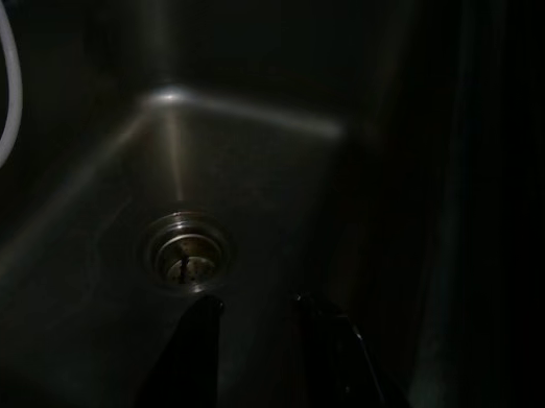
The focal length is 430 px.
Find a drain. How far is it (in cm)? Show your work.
Pixel: (185, 245)
Edges: (142, 252), (230, 252)
Span in the image = 230 - 142 = 88 px
Real span ≈ 8.7 cm
Depth = focal length × real span / span in the image = 430 × 8.7 / 88 = 42.5 cm
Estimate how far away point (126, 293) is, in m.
0.39
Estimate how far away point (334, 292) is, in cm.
38.3
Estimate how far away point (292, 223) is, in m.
0.44
